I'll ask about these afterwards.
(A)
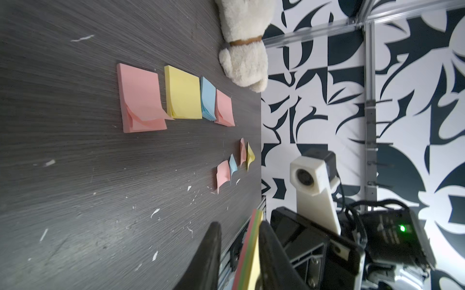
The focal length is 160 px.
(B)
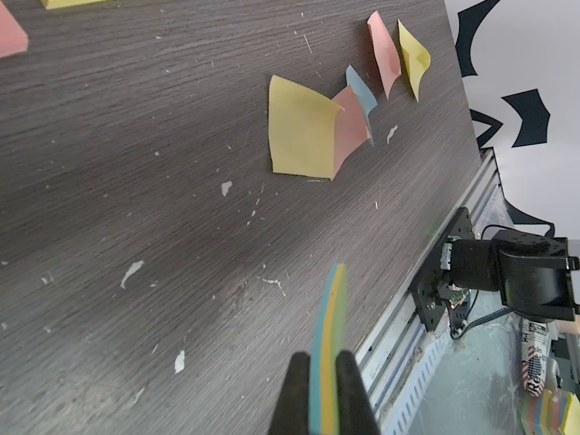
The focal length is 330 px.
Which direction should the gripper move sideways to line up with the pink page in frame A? Left.
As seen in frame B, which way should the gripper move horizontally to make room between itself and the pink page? Left.
